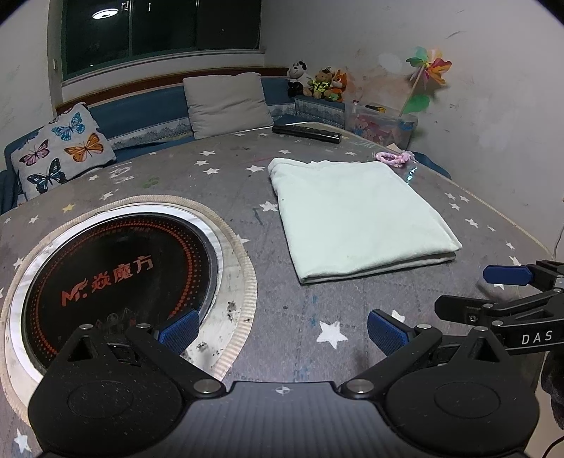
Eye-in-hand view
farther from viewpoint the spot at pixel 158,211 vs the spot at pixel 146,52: the spot at pixel 146,52
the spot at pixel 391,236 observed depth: 259mm
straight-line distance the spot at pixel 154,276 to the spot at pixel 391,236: 244mm
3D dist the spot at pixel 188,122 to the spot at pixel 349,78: 1244mm
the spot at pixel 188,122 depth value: 1620mm
